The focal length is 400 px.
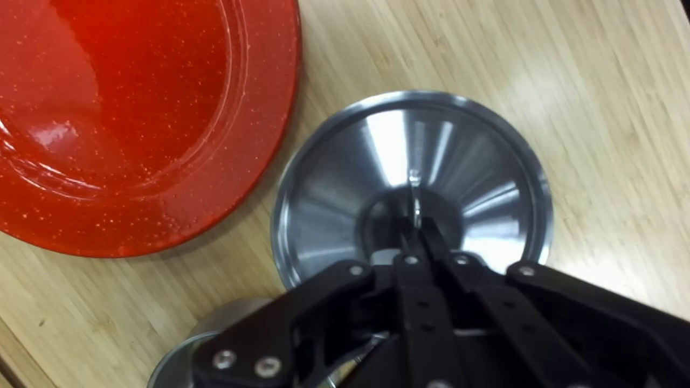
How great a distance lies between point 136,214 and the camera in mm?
255

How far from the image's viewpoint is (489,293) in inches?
4.04

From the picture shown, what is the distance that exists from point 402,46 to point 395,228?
12.5 cm

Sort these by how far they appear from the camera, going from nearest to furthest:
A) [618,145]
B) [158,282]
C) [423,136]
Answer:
1. [423,136]
2. [618,145]
3. [158,282]

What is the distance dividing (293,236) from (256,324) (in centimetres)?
7.7

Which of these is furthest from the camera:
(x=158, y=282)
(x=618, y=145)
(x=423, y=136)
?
(x=158, y=282)

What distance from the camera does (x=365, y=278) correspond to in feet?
0.386

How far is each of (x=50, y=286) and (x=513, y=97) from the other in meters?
0.340

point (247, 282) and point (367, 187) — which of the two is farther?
point (247, 282)

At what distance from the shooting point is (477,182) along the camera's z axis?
16.1 cm

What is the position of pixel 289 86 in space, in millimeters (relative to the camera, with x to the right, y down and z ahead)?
(-31, -61, 219)

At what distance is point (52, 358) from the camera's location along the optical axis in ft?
0.980

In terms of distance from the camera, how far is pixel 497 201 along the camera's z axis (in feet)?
0.534

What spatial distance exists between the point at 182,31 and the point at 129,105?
5.5 cm

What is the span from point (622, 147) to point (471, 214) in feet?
0.475

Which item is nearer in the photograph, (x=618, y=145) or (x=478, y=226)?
(x=478, y=226)

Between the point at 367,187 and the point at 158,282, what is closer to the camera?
the point at 367,187

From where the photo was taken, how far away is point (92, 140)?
0.823 feet

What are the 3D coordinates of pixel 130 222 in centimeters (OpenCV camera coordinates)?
(-13.8, 1.7, 25.5)

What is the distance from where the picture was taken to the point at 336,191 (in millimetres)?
165

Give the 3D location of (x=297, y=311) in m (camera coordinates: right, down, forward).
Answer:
(-0.012, 0.029, 0.100)

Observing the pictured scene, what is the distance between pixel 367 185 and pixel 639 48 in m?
0.191

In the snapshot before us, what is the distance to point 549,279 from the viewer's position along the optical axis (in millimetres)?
116
